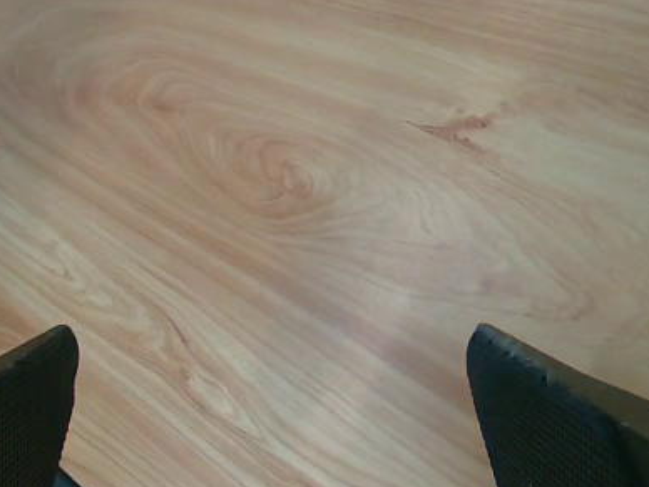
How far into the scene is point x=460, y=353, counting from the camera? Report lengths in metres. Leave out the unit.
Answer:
0.210
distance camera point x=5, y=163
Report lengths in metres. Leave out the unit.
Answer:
0.334
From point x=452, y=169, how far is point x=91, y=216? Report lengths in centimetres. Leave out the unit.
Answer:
17.2
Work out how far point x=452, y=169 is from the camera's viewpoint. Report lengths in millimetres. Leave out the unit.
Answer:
219
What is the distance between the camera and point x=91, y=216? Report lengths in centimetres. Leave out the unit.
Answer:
29.8
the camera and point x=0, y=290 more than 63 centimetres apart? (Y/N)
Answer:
N
